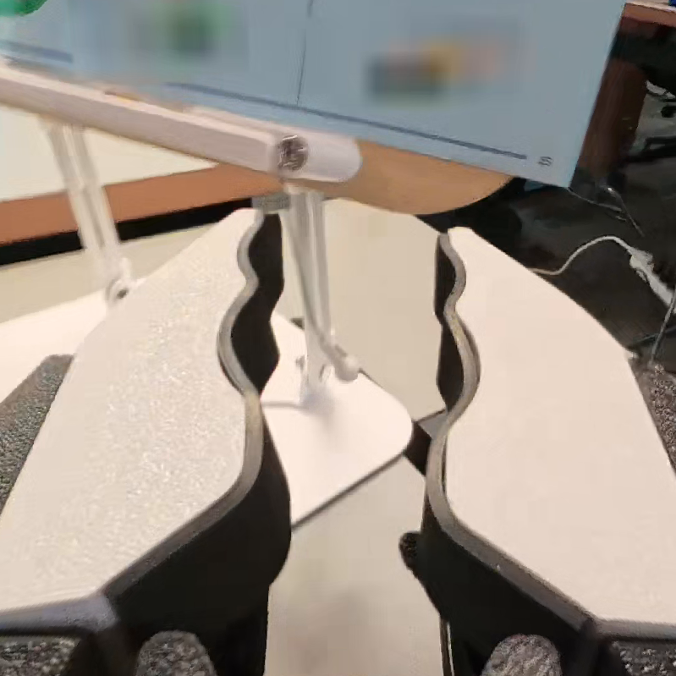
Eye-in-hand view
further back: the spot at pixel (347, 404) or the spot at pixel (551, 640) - the spot at pixel (347, 404)
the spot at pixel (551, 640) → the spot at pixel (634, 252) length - 210.0 cm
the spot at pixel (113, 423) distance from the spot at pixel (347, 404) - 28.8 cm
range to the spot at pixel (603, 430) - 8.2 cm
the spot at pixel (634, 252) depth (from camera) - 196.2 cm
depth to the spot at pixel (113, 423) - 8.3 cm
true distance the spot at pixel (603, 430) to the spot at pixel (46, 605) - 6.2 cm
